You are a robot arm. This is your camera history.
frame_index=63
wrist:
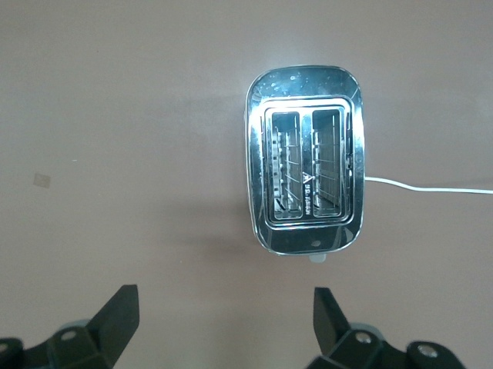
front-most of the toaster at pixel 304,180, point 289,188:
the toaster at pixel 304,180
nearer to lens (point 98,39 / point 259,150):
point 259,150
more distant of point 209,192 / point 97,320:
point 209,192
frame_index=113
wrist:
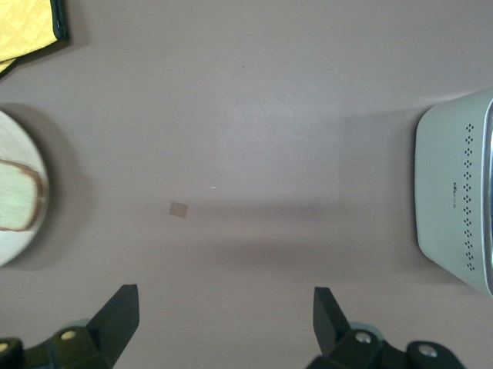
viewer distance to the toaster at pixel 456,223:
36.0 cm
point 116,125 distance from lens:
51.2 cm
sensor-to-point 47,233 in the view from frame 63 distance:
57.4 cm
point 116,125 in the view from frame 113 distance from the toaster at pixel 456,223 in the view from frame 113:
52.6 cm
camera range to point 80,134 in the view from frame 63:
55.1 cm
